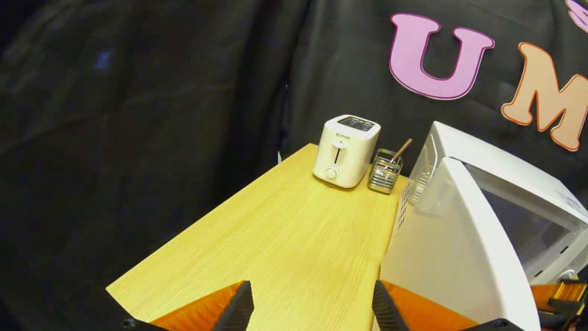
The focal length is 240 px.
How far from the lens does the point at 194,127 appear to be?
50.9cm

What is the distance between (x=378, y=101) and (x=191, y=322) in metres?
0.80

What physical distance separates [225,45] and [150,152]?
31.7cm

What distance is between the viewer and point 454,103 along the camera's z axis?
1.917ft

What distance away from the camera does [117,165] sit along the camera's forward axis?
1.215ft

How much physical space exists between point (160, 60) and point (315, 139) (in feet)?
2.01

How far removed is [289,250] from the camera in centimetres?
37.7

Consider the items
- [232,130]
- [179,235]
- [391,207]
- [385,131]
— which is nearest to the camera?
[179,235]

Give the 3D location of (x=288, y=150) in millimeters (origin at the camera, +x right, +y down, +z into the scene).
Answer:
(-23, -64, 913)

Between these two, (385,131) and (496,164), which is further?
(385,131)

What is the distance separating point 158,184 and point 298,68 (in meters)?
0.61

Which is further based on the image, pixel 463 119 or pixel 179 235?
pixel 463 119

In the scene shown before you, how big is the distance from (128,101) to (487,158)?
2.031 ft

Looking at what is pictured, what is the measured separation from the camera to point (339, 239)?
1.375 ft

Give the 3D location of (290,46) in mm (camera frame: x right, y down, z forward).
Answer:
(-22, -462, 722)

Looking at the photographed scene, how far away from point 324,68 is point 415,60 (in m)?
0.31

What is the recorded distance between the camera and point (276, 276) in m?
0.32

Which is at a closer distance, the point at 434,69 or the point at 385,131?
the point at 434,69

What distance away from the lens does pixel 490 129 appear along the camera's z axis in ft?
1.75

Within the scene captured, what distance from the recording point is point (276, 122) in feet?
2.83

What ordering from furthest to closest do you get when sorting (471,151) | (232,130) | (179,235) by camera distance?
(232,130), (179,235), (471,151)

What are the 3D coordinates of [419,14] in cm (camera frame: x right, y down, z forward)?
(37.5, -55.9, 52.9)

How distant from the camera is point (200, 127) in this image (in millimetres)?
522
